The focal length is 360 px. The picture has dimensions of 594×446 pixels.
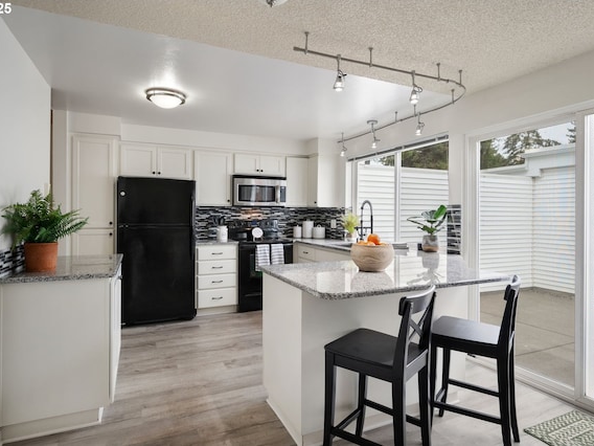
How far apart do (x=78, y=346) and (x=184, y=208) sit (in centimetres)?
235

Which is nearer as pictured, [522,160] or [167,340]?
[522,160]

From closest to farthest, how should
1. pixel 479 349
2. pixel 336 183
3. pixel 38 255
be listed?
pixel 479 349 → pixel 38 255 → pixel 336 183

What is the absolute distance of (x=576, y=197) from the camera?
2.40 m

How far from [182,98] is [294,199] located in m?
2.43

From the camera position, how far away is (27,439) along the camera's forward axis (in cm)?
203

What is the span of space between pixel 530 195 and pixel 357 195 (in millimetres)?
2412

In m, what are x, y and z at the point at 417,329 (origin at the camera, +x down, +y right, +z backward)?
(0.49, 0.55, -1.65)

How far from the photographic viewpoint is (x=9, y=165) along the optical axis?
215 cm

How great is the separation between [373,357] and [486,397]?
1395 mm

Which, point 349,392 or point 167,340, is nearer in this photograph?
point 349,392

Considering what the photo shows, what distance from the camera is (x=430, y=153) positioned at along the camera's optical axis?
3855 millimetres

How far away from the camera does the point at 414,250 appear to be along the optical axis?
396 cm

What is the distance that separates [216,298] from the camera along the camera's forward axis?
4.60 metres

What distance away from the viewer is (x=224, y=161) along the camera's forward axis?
4921 mm

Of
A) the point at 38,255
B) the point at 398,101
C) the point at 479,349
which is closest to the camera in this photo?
the point at 479,349

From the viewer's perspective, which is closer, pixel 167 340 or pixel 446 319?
pixel 446 319

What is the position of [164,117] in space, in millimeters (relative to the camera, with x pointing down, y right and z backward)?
(-1215, -1529, -4157)

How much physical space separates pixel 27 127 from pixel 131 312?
230 cm

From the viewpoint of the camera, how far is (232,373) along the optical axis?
2880 mm

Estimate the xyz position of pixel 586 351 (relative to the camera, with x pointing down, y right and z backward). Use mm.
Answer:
(848, 1913, -2372)

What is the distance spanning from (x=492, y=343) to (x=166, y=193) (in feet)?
11.8

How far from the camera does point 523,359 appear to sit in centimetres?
282
